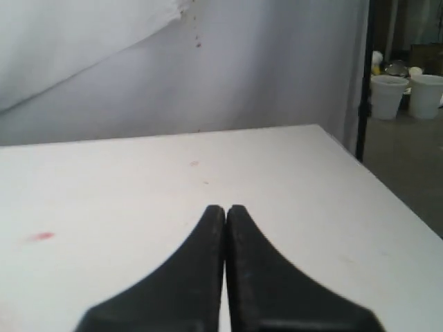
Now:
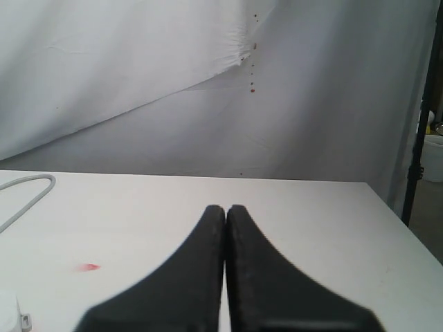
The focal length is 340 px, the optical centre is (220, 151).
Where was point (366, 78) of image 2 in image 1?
[314, 25]
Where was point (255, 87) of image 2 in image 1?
[201, 41]
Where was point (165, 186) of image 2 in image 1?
[117, 151]
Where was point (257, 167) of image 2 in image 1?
[213, 124]
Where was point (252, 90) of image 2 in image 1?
[199, 45]
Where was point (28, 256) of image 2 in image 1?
out of view
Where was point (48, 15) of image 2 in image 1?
out of view
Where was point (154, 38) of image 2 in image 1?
out of view
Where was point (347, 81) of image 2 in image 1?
[295, 30]
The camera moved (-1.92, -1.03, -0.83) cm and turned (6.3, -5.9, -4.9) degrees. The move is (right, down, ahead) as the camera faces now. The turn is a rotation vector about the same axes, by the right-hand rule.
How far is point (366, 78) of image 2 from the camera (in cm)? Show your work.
Same point in image 1: (314, 25)
Lens distortion: small
Without the rotation = (314, 25) rotated by (-6.3, 5.9, 4.9) degrees = (358, 72)
Disparity in x = 358 - 366 = -8 px, too small to triangulate
Depth ~ 72.3 cm
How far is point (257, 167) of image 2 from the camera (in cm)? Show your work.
Same point in image 1: (213, 124)
Lens distortion: small
Without the rotation = (213, 124) rotated by (-6.3, 5.9, 4.9) degrees = (249, 162)
Disparity in x = 249 - 257 = -8 px, too small to triangulate
Depth ~ 81.7 cm
